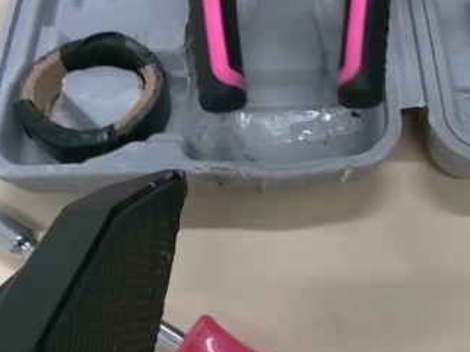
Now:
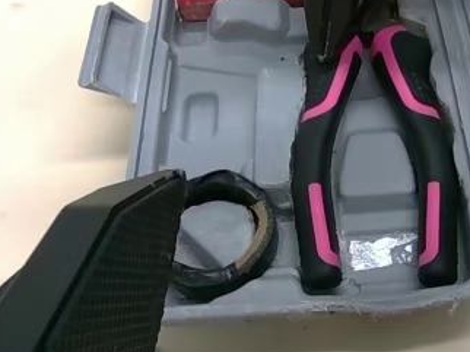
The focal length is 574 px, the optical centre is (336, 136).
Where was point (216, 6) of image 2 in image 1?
out of view
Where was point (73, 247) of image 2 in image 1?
on the gripper
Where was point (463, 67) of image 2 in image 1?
out of view
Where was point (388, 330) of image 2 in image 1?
[280, 206]
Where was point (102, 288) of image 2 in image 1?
on the gripper
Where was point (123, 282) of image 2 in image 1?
on the gripper
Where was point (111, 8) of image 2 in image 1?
out of view
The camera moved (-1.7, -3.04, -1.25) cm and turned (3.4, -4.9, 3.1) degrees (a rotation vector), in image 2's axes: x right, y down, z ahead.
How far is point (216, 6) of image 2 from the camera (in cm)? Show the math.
Match in image 1: out of view, so can't triangulate
Depth by eye ≈ 24.2 cm
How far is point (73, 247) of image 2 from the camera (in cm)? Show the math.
Match in image 1: it moves with the camera, so can't triangulate
Depth by eye ≈ 6.8 cm
